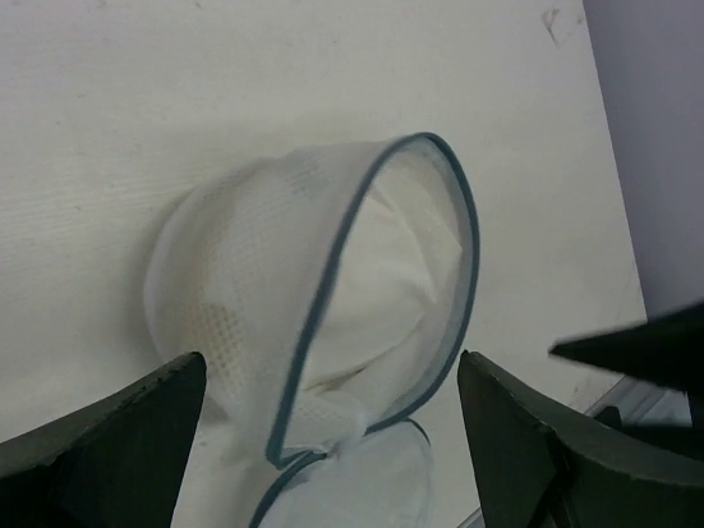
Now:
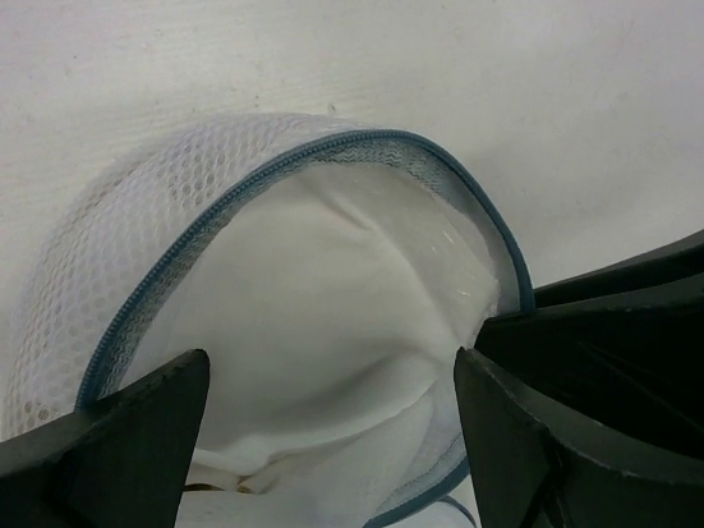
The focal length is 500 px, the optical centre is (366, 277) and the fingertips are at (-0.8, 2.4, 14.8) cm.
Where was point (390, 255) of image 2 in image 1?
[404, 229]
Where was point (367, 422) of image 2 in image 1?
[382, 348]
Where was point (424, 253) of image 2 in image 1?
[423, 229]
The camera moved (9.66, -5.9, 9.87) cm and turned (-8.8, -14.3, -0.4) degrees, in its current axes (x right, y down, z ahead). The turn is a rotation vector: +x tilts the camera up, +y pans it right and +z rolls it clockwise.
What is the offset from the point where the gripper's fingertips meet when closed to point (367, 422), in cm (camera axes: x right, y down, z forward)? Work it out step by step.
Match in image 1: (382, 348)
Lens distortion: small
Corrected for the turn = (382, 348) rotated by (8.8, 14.3, 0.4) degrees = (510, 272)
Disparity in y = 272 − 422 = -150 px
Pixels from centre = 272 − 277 = -5 px
Depth = (focal length × move down − pixels from centre × move ahead) / disparity = (500 × (-5.9) − (-5) × 9.87) / (-150) = (-2950 − (-49.35)) / (-150) = -2900.65 / (-150) = 19.3 cm
Right of the camera = (x − centre x) × depth / focal length = (367 − 366) × 19.3 / 500 = 0.0 cm
Down from the camera = (y − centre y) × depth / focal length = (422 − 277) × 19.3 / 500 = 5.6 cm
From the fingertips = (right, down, depth) − fingertips = (0.0, 5.6, 19.3) − (-0.8, 2.4, 14.8) = (0.8, 3.2, 4.5) cm
Between the fingers? no
